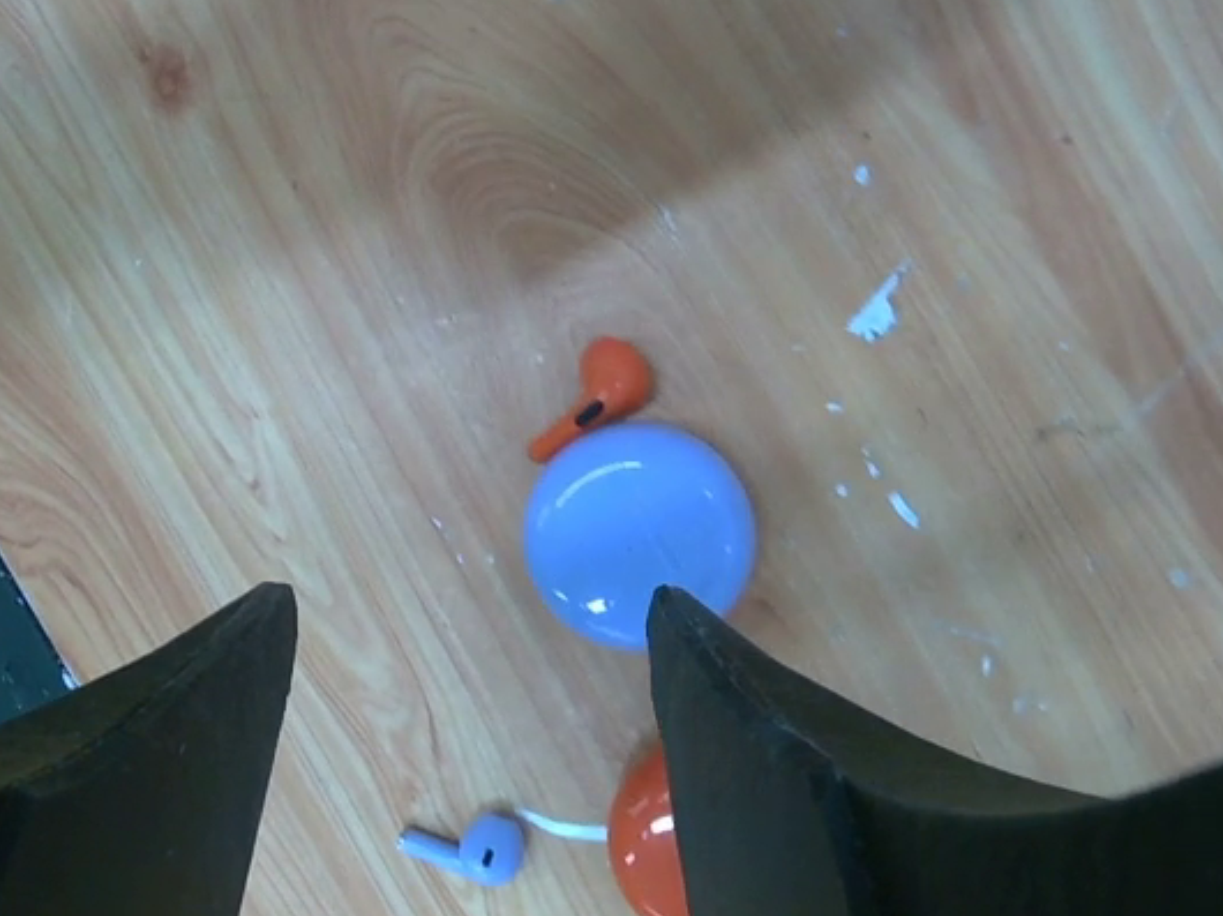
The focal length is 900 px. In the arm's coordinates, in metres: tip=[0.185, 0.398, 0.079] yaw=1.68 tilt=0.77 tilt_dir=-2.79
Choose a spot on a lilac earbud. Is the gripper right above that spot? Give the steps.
Lilac earbud: pixel (485, 854)
Spot straight below the gripper: (526, 558)
Gap right in the image ≈ -0.012 m
Gap up in the image ≈ -0.076 m
Image right, in the arm's axes = (cos(yaw), sin(yaw)) = (cos(1.68), sin(1.68)) = (-0.109, 0.994)
Image up, in the arm's axes = (-sin(yaw), cos(yaw)) = (-0.994, -0.109)
Move = gap right × image right + gap up × image up = -0.012 × (-0.109, 0.994) + (-0.076) × (-0.994, -0.109) = (0.077, -0.004) m
New position = tip + move = (0.185, 0.398) + (0.077, -0.004) = (0.262, 0.394) m
Distance to move = √(0.077² + (-0.004)²) = 0.077 m
Lined up (within 0.02 m)? 0.077 ≥ 0.02, so no
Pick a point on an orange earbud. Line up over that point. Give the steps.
Orange earbud: pixel (614, 370)
Spot straight below the gripper: (526, 558)
Gap right in the image ≈ 0.018 m
Gap up in the image ≈ 0.040 m
Image right, in the arm's axes = (cos(yaw), sin(yaw)) = (cos(1.68), sin(1.68)) = (-0.109, 0.994)
Image up, in the arm's axes = (-sin(yaw), cos(yaw)) = (-0.994, -0.109)
Move = gap right × image right + gap up × image up = 0.018 × (-0.109, 0.994) + 0.040 × (-0.994, -0.109) = (-0.042, 0.014) m
New position = tip + move = (0.185, 0.398) + (-0.042, 0.014) = (0.143, 0.412) m
Distance to move = √((-0.042)² + 0.014²) = 0.044 m
Lined up to begin with (within 0.02 m)? 0.044 ≥ 0.02, so no
